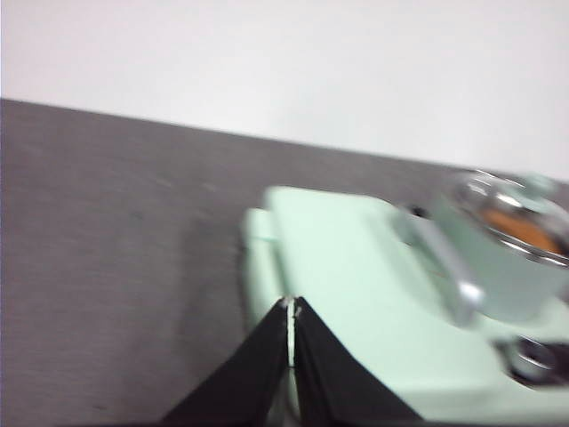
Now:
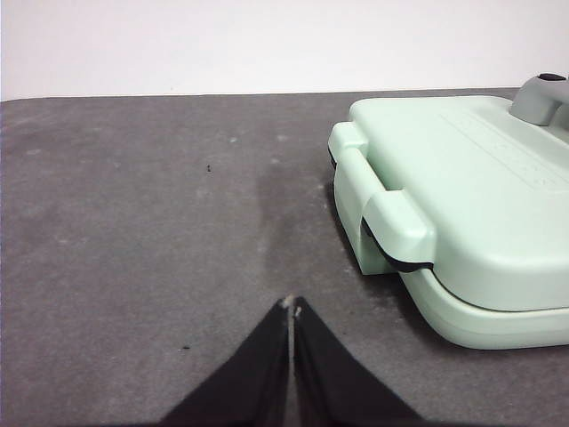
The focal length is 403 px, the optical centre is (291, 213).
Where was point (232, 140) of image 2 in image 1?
[163, 182]
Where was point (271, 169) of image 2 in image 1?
[195, 224]
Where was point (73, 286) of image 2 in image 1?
[2, 337]
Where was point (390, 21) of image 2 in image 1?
[323, 89]
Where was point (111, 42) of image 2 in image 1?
[55, 55]
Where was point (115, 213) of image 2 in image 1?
[43, 258]
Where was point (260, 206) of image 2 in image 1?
[179, 266]
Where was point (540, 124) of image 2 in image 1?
[404, 241]
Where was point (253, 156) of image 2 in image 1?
[181, 205]
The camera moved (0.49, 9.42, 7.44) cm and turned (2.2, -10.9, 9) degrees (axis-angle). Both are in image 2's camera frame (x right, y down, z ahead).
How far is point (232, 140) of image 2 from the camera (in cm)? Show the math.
Same point in image 1: (163, 182)
Lens distortion: small
Corrected for the turn = (163, 182) rotated by (-2.2, 10.9, -9) degrees = (241, 212)
Disparity in y = 212 - 140 = 72 px
Pixels from centre = 212 - 213 = -1 px
Depth = (focal length * move down - pixels from centre * move ahead) / disparity = (403 * 9.42 - (-1) * 7.44) / 72 = (3796.26 - (-7.44)) / 72 = 3803.7 / 72 = 52.8 cm
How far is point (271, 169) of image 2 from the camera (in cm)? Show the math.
Same point in image 1: (195, 224)
Lens distortion: small
Corrected for the turn = (195, 224) rotated by (-2.2, 10.9, -9) degrees = (277, 248)
Disparity in y = 248 - 169 = 79 px
Pixels from centre = 248 - 213 = 35 px
Depth = (focal length * move down - pixels from centre * move ahead) / disparity = (403 * 9.42 - 35 * 7.44) / 79 = (3796.26 - 260.4) / 79 = 3535.86 / 79 = 44.8 cm
